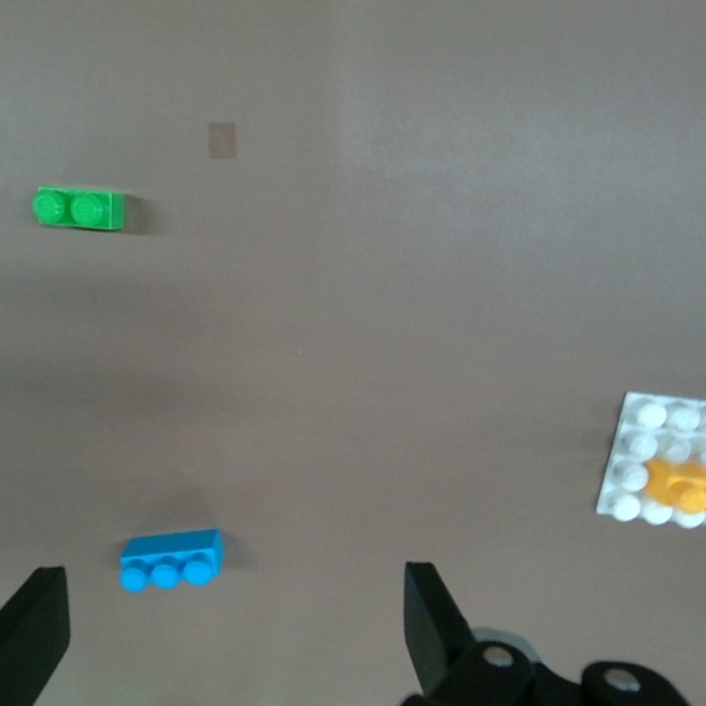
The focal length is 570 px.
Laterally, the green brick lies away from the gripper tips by seven inches left.
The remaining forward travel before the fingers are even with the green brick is thirteen inches.
